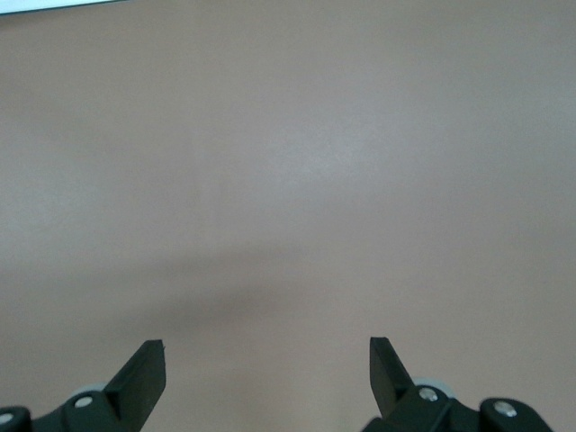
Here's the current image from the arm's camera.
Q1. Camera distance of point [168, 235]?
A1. 64 cm

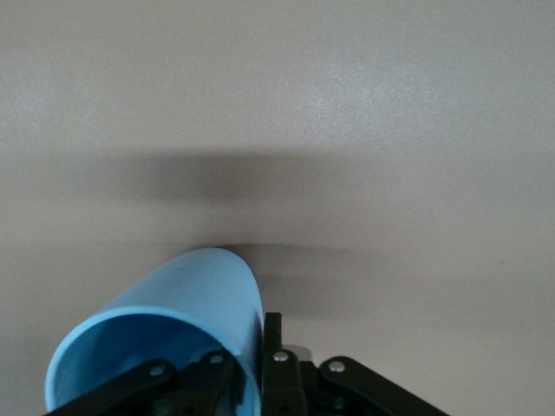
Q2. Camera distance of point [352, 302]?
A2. 21 cm

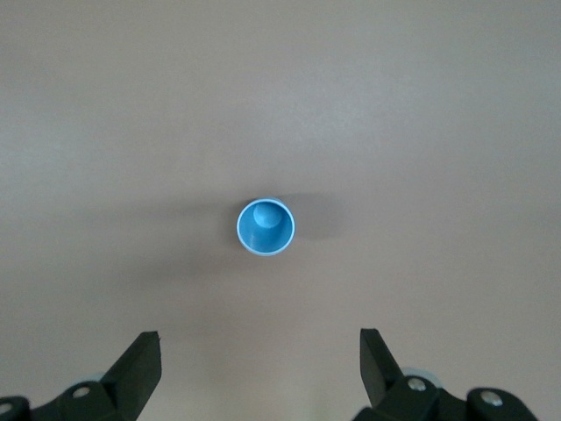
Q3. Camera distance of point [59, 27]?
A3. 50 cm

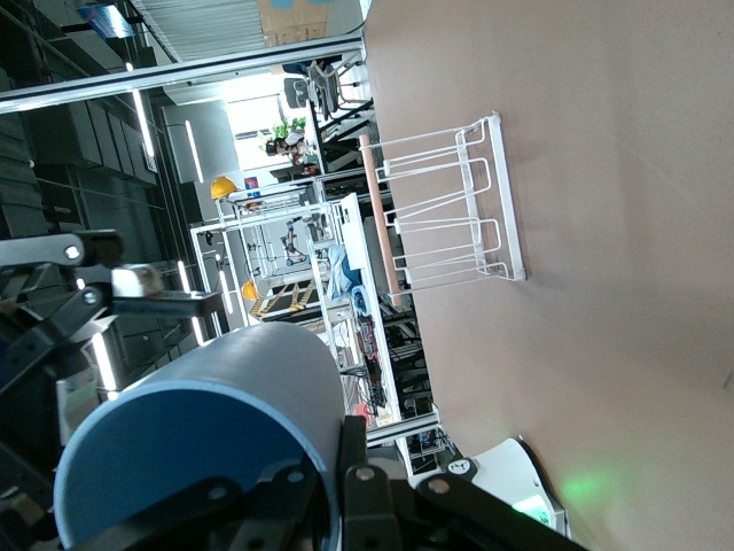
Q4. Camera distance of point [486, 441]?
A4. 95 cm

